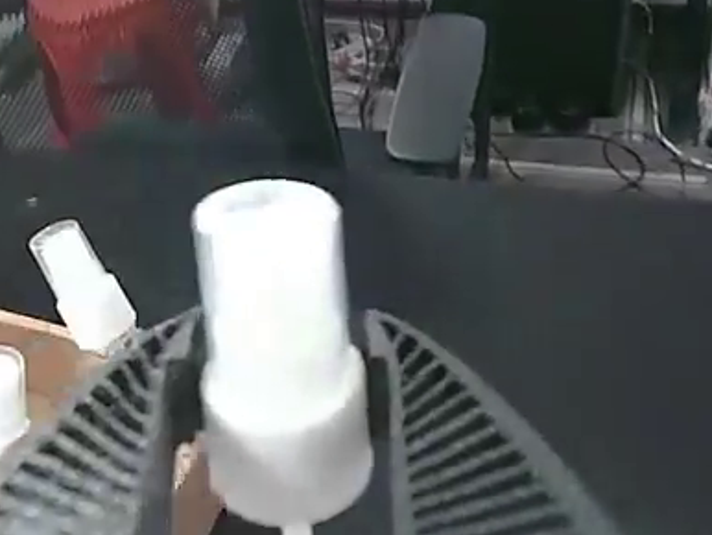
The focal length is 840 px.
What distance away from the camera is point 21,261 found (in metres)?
0.495

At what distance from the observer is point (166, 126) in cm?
54.9

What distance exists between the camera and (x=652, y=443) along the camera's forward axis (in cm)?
36.1

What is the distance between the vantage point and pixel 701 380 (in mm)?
378

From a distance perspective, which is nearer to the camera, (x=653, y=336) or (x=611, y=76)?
(x=653, y=336)

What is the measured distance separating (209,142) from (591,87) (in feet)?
4.539

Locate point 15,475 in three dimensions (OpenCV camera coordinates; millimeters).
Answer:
(-38, 23, 94)

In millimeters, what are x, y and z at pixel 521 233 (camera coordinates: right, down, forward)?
(89, -19, 457)

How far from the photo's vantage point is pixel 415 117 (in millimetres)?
715

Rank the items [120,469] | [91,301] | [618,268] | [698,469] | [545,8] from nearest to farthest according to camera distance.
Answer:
[120,469] < [91,301] < [698,469] < [618,268] < [545,8]

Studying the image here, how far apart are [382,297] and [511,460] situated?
33.8cm

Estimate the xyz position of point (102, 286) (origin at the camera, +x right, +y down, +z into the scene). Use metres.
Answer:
(-0.082, 0.006, 0.269)

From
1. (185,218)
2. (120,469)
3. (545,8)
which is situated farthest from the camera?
(545,8)

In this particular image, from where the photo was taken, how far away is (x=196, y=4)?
0.451m

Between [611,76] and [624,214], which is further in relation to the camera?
[611,76]

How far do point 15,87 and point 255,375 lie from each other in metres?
0.472

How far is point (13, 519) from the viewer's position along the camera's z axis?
0.088 m

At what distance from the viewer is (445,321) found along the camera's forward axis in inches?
16.54

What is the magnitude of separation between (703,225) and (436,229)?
136 mm

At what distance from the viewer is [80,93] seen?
20.44 inches

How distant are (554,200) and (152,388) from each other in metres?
0.389

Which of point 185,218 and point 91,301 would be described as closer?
point 91,301

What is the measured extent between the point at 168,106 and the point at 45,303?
0.150 meters
